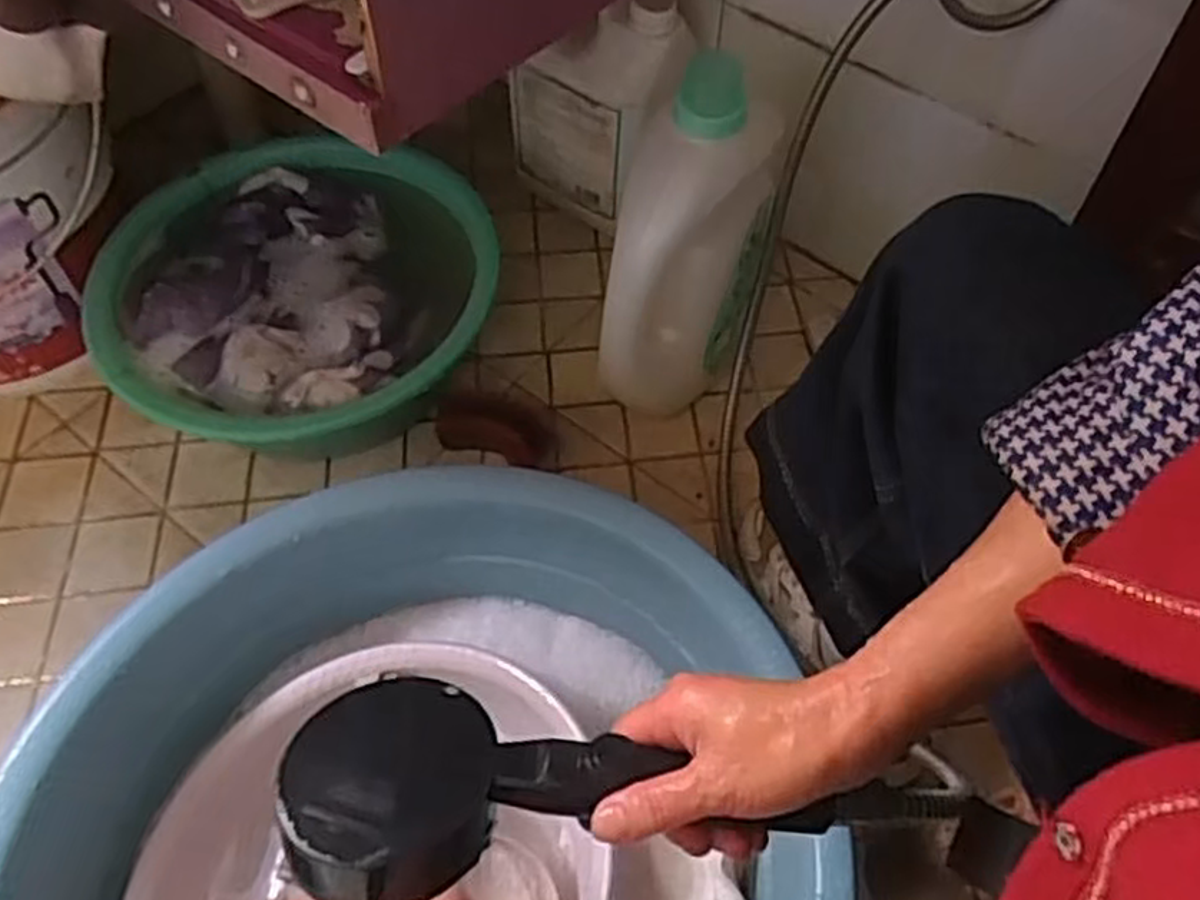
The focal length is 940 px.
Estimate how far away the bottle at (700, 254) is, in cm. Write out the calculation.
Edge pixels: (730, 54), (639, 415)
Actual span ≈ 34.0 cm
Apparent span = √((730 − 639)² + (415 − 54)²) = 372 px
Distance = focal length × actual span / apparent span = 940 × 34.0 / 372 = 85.9 cm
